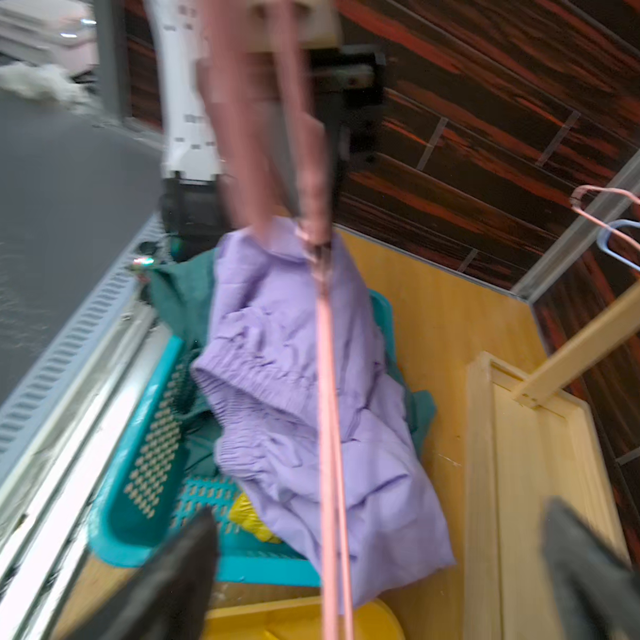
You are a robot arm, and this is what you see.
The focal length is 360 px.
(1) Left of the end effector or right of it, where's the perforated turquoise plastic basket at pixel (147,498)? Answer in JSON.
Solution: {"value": "left"}
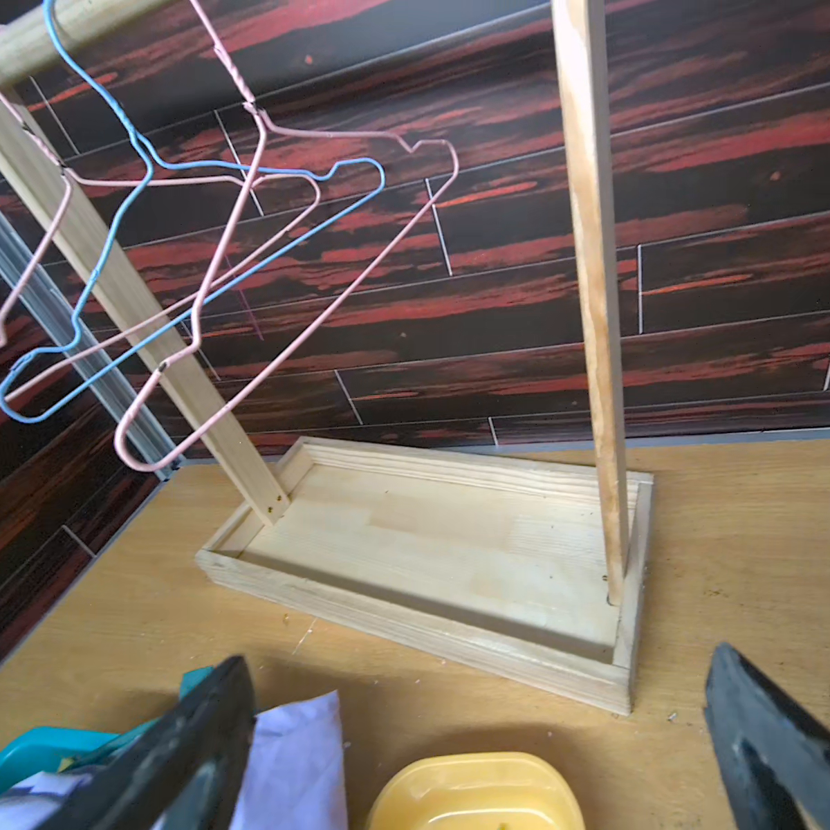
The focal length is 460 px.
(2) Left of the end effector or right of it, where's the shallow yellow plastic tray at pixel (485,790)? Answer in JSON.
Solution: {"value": "right"}
